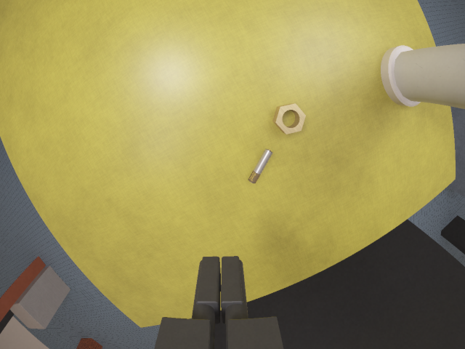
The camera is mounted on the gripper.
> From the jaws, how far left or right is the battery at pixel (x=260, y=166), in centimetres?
It's 4.4 centimetres right.
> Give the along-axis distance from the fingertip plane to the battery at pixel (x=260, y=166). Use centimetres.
The battery at pixel (x=260, y=166): 14.9 centimetres.
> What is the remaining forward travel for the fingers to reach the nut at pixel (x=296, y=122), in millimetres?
The nut at pixel (x=296, y=122): 149 millimetres.
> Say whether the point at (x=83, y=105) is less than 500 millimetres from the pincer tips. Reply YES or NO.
YES.
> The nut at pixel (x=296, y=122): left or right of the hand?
right
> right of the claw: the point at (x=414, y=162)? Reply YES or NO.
YES.
